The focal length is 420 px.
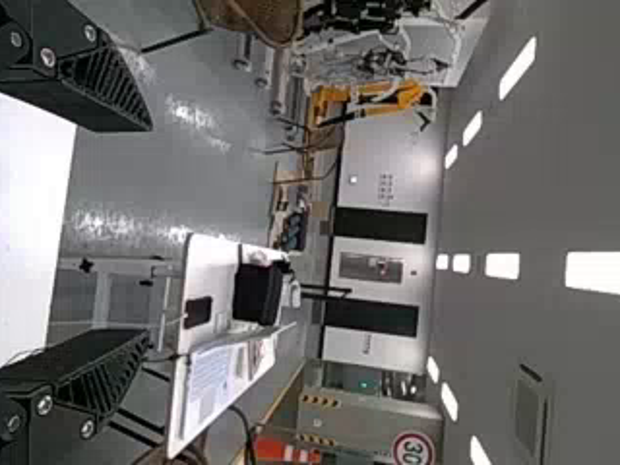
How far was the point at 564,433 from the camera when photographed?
313.9 centimetres

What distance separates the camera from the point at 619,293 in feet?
8.524

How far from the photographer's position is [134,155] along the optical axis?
81.19 inches

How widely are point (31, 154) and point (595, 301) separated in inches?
131.89

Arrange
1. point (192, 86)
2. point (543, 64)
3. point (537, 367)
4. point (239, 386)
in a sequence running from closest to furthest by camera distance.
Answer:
point (239, 386) → point (192, 86) → point (537, 367) → point (543, 64)

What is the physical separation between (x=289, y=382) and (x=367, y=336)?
8.592 ft

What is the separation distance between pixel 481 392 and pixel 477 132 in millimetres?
3807

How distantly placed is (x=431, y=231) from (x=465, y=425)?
157.82 inches

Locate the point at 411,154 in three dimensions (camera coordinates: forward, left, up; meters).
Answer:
(8.751, -2.100, 1.629)

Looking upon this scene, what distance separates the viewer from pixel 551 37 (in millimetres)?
4063

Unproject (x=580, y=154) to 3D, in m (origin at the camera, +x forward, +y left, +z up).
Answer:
(3.320, -2.113, 0.616)

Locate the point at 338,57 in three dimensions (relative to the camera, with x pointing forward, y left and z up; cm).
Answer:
(425.7, -28.3, 178.6)

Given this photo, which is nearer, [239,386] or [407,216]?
[239,386]

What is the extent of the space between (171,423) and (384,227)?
26.463ft

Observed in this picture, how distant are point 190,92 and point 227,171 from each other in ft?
2.616

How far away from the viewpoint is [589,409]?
283.9 cm

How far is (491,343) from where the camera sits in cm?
505.6

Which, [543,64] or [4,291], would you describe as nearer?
[4,291]

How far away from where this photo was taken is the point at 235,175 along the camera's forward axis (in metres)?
3.417

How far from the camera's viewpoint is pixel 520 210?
14.798 feet

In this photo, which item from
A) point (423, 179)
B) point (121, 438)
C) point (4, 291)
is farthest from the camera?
point (423, 179)

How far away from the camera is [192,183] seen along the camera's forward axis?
2706 millimetres

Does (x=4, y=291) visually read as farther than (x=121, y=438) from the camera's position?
No
